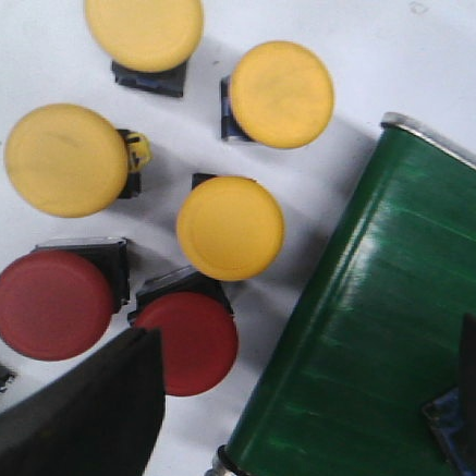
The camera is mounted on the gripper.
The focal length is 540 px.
Operator: The yellow mushroom-capped button at (229, 218): lateral and vertical shift needed to align the TCP?
Robot: 28 mm left, 11 mm up
Operator: With 210 mm more along my pointing direction, would I still be short of the yellow mushroom-capped button at (229, 218)? (yes/no)
Robot: no
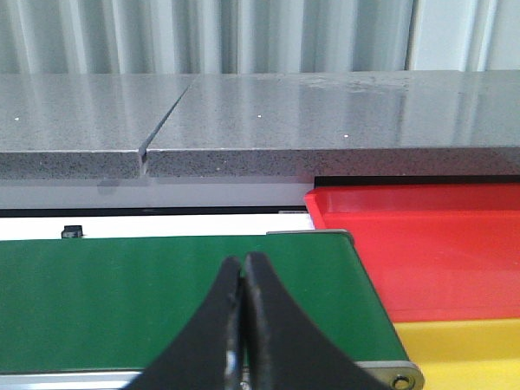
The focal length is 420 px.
Operator: The yellow tray at (459, 354): lateral and vertical shift needed to align the TCP?
Robot: 164 mm right, 172 mm down
Operator: With 300 mm more along my pointing direction, would I still be short of the yellow tray at (459, 354)? (yes/no)
Robot: no
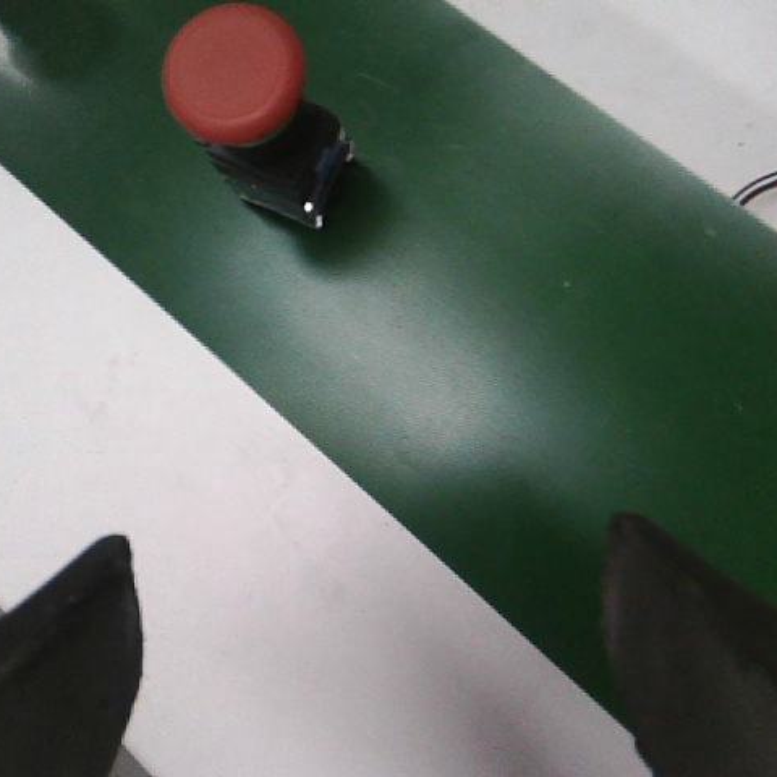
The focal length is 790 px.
Operator: The red button: lateral and vertical shift needed to align the TCP?
Robot: 33 mm left, 72 mm up
Operator: With 170 mm more along my pointing direction, would I still be short of the red button? (yes/no)
Robot: no
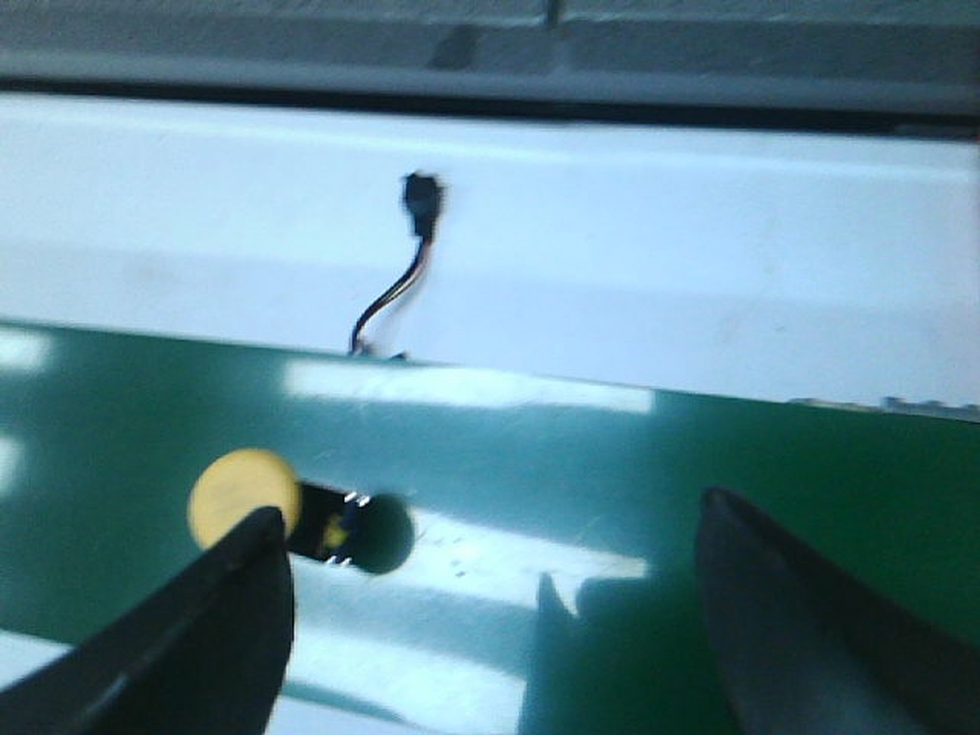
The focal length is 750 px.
Operator: With 53 mm more along my pointing direction, would I still be short of the yellow button? (yes/no)
Robot: yes
